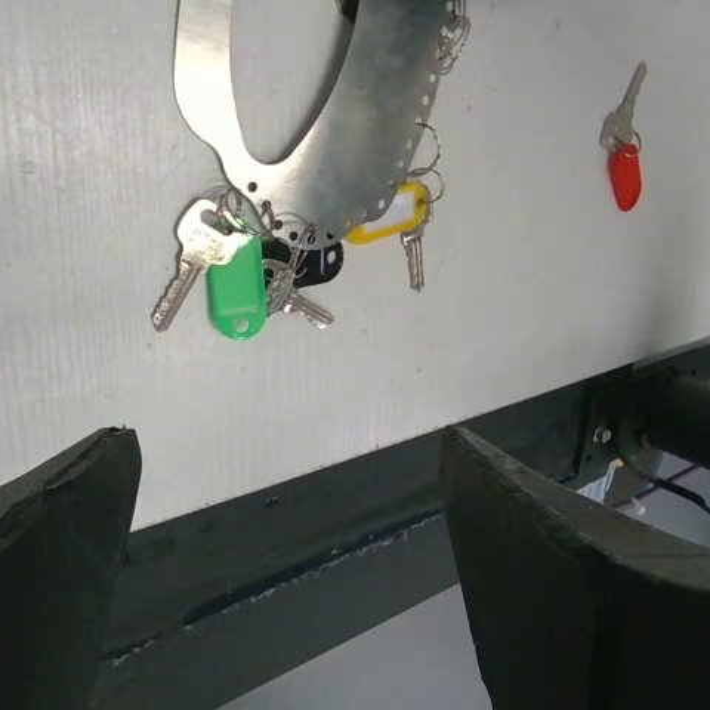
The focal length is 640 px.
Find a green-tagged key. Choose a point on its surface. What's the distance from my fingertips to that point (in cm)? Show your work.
Where the fingertips would meet: pixel (286, 441), depth ≈ 14.9 cm
Green-tagged key: pixel (234, 280), depth ≈ 25.5 cm
Forward = object depth - fingertip depth = 25.5 - 14.9 = 10.6 cm
Right of the fingertips ≈ -2.2 cm
Down from the fingertips ≈ -5.1 cm
Distance = √(forward² + right² + down²) = √(10.6² + (-2.2)² + (-5.1)²) = 12.0 cm
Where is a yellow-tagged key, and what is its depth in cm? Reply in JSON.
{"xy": [400, 221], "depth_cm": 30.2}
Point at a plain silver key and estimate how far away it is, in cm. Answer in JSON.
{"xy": [207, 247], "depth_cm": 24.7}
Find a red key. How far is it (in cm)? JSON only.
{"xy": [626, 163], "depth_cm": 38.3}
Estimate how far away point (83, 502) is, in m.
0.113
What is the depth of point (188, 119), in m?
0.230
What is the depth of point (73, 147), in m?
0.212
